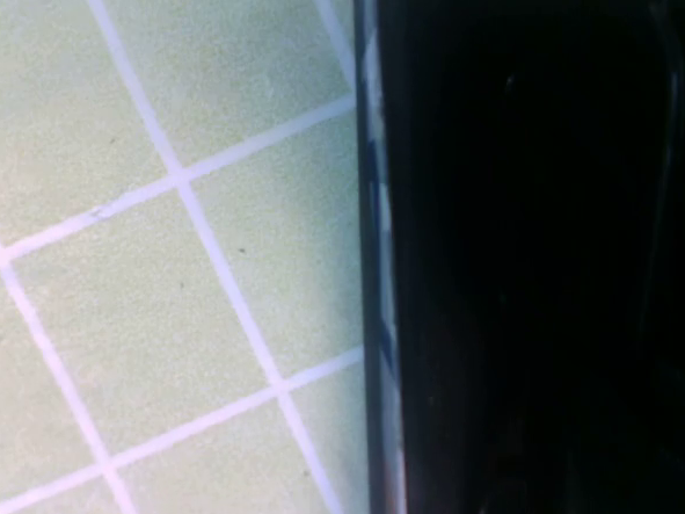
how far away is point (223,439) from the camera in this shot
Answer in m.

0.15

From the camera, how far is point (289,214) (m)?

0.14

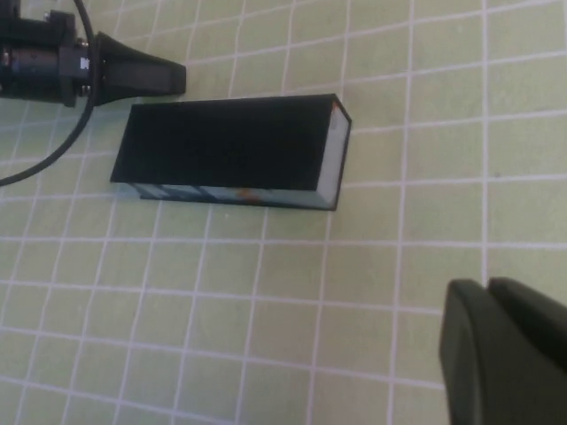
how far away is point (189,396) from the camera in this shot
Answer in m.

0.37

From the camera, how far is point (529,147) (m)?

0.33

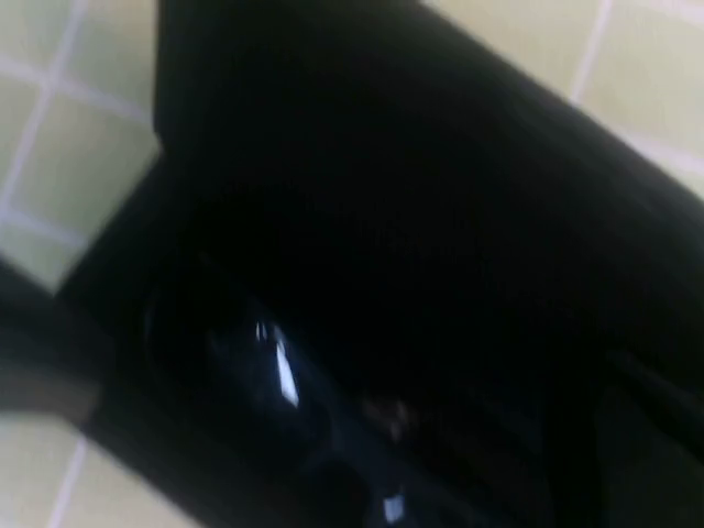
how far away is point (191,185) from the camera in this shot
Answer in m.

0.19

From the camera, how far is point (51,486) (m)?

0.19

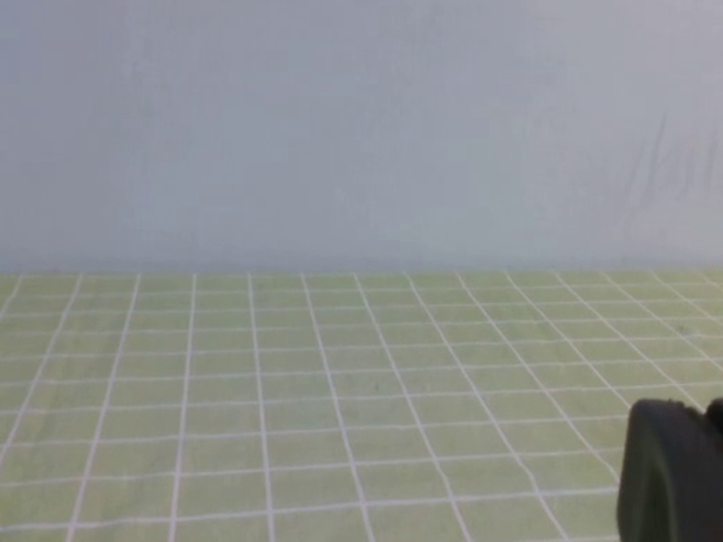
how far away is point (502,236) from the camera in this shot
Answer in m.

0.84

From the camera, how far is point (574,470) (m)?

0.50

